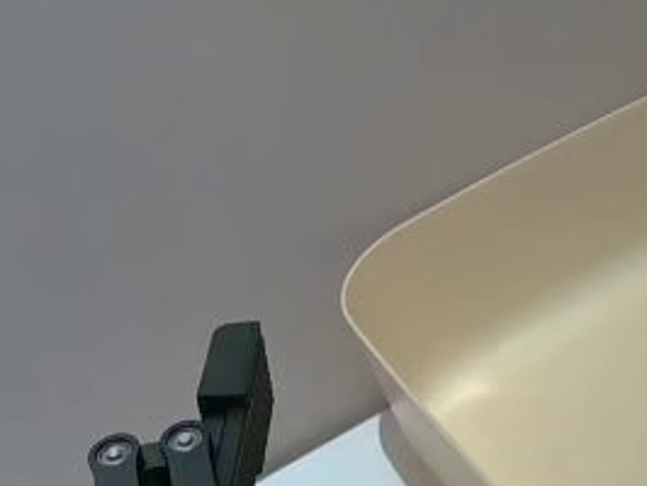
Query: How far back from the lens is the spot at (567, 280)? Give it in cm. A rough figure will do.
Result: 43 centimeters
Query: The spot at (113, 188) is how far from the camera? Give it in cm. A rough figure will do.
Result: 36 centimeters
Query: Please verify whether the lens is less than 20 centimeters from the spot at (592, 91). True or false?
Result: false
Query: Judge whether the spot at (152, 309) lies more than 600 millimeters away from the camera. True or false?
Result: false
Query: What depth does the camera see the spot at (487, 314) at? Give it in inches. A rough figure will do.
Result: 17 inches
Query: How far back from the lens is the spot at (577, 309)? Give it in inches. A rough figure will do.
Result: 17 inches
